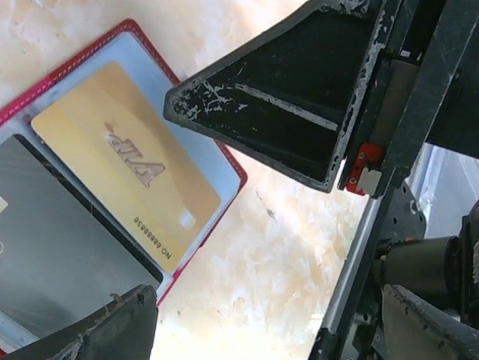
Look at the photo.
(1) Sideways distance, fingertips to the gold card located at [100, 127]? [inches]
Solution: Taken left-right from the claw, the gold card located at [100, 127] is located 2.9 inches left.
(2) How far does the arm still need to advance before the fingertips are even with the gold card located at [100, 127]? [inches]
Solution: Counting only the direction the gripper points, the gold card located at [100, 127] is ahead of the jaw tips by 3.1 inches.
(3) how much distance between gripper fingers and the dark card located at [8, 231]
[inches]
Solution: The gap from the gripper tips to the dark card located at [8, 231] is around 3.8 inches.
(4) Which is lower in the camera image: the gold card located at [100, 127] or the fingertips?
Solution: In the camera image, the fingertips appear lower than the gold card located at [100, 127].
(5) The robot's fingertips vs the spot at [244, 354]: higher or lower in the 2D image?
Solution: The robot's fingertips are higher in the 2D image.
